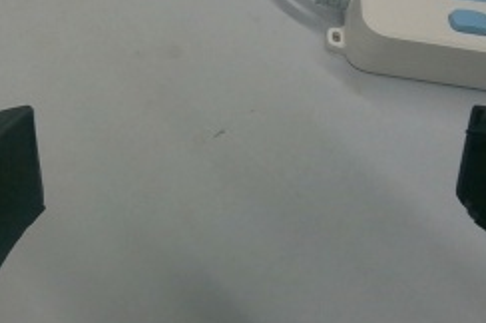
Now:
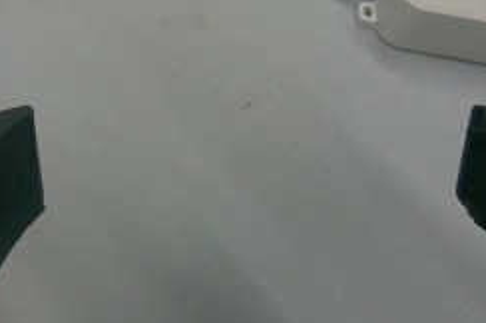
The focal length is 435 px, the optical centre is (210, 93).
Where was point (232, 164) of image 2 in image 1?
[203, 190]
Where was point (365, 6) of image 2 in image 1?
[333, 32]
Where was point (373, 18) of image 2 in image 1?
[341, 44]
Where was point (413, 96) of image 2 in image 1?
[380, 118]
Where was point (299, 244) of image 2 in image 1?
[269, 267]
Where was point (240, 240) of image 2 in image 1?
[211, 265]
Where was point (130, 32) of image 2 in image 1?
[106, 63]
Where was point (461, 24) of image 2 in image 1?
[422, 49]
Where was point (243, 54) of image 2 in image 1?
[216, 82]
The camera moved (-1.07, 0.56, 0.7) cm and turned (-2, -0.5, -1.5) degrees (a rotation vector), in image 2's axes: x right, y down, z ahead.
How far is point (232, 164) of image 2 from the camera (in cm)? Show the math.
Same point in image 1: (203, 190)
Lens distortion: small
Corrected for the turn = (203, 190) rotated by (2, 0.5, 1.5) degrees = (205, 174)
Disparity in x = 205 − 232 = -27 px
Pixels from centre = 205 − 210 = -5 px
Depth = (focal length × move right − pixels from centre × move ahead) ÷ disparity = (435 × (-1.07) − (-5) × 0.7) ÷ (-27) = (-465.45 − (-3.5)) ÷ (-27) = -461.95 ÷ (-27) = 17.1 cm
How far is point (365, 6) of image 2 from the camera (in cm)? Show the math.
Same point in image 1: (333, 32)
Lens distortion: small
Corrected for the turn = (333, 32) rotated by (2, 0.5, 1.5) degrees = (340, 20)
Disparity in x = 340 − 365 = -25 px
Pixels from centre = 340 − 210 = 130 px
Depth = (focal length × move right − pixels from centre × move ahead) ÷ disparity = (435 × (-1.07) − 130 × 0.7) ÷ (-25) = (-465.45 − 91) ÷ (-25) = -556.45 ÷ (-25) = 22.3 cm
